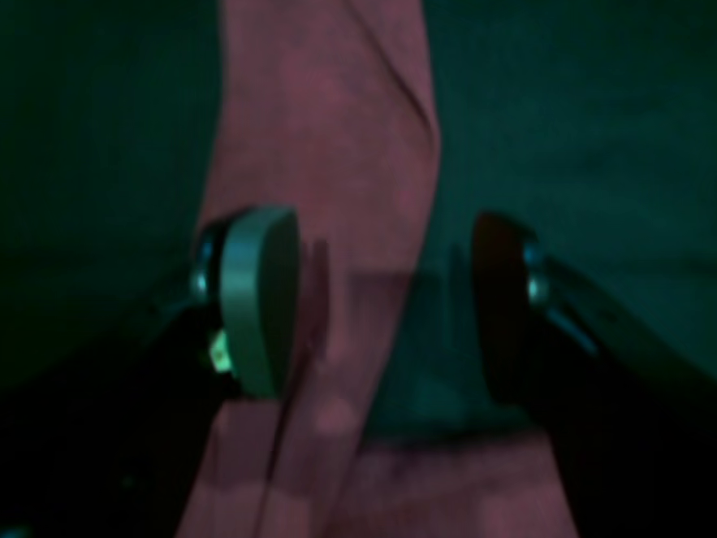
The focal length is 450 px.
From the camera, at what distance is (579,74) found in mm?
164

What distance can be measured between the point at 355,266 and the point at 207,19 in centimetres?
10.7

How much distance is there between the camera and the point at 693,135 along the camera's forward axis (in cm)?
16.6

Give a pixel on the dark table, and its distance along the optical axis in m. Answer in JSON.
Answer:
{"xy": [671, 145], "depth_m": 0.166}

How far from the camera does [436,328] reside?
17.6cm

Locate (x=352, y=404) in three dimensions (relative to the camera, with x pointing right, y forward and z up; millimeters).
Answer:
(-2, 176, -54)

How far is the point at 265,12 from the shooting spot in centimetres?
16.8

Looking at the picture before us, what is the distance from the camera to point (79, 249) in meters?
0.179

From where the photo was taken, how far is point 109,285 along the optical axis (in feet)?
0.594

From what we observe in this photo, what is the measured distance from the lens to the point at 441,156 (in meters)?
0.170

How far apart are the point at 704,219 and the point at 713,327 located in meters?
0.043

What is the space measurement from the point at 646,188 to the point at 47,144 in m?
0.231

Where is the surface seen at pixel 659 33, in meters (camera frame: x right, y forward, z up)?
(0.113, 0.162, 0.088)

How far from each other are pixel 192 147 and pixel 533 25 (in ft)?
0.447

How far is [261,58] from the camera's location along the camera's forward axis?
0.170m
